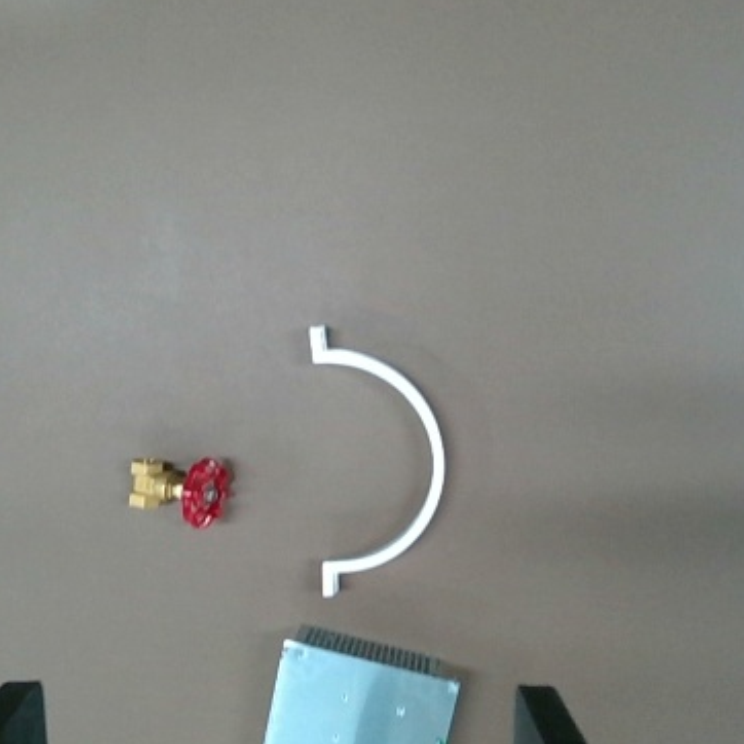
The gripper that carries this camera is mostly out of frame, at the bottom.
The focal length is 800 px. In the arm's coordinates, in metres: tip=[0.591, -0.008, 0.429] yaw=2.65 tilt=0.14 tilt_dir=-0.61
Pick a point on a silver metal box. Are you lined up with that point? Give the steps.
Silver metal box: at (364, 718)
Going straight down, the gripper lands at: (396, 468)
Offset right in the image ≈ -0.025 m
Offset up in the image ≈ -0.179 m
Image right, in the arm's axes = (cos(yaw), sin(yaw)) = (cos(2.65), sin(2.65)) = (-0.882, 0.472)
Image up, in the arm's axes = (-sin(yaw), cos(yaw)) = (-0.472, -0.882)
Move = offset right * image right + offset up * image up = -0.025 * (-0.882, 0.472) + (-0.179) * (-0.472, -0.882) = (0.107, 0.146) m
New position = tip + move = (0.591, -0.008) + (0.107, 0.146) = (0.698, 0.138) m
Length of the move = sqrt(0.107^2 + 0.146^2) = 0.181 m
Lined up (within 0.02 m)? 0.181 >= 0.02, so no
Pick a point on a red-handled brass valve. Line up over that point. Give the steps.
Red-handled brass valve: at (188, 488)
Going straight down, the gripper lands at: (396, 468)
Offset right in the image ≈ -0.148 m
Offset up in the image ≈ -0.008 m
Image right, in the arm's axes = (cos(yaw), sin(yaw)) = (cos(2.65), sin(2.65)) = (-0.882, 0.472)
Image up, in the arm's axes = (-sin(yaw), cos(yaw)) = (-0.472, -0.882)
Move = offset right * image right + offset up * image up = -0.148 * (-0.882, 0.472) + (-0.008) * (-0.472, -0.882) = (0.134, -0.063) m
New position = tip + move = (0.591, -0.008) + (0.134, -0.063) = (0.725, -0.071) m
Length of the move = sqrt(0.134^2 + (-0.063)^2) = 0.148 m
Lined up already (within 0.02 m)? 0.148 >= 0.02, so no
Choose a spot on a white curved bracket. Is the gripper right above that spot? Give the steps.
White curved bracket: at (438, 467)
Going straight down, the gripper lands at: (396, 468)
Offset right in the image ≈ 0.031 m
Offset up in the image ≈ 0.004 m
Image right, in the arm's axes = (cos(yaw), sin(yaw)) = (cos(2.65), sin(2.65)) = (-0.882, 0.472)
Image up, in the arm's axes = (-sin(yaw), cos(yaw)) = (-0.472, -0.882)
Move = offset right * image right + offset up * image up = 0.031 * (-0.882, 0.472) + 0.004 * (-0.472, -0.882) = (-0.029, 0.011) m
New position = tip + move = (0.591, -0.008) + (-0.029, 0.011) = (0.562, 0.003) m
Length of the move = sqrt((-0.029)^2 + 0.011^2) = 0.031 m
Lined up (within 0.02 m)? 0.031 >= 0.02, so no
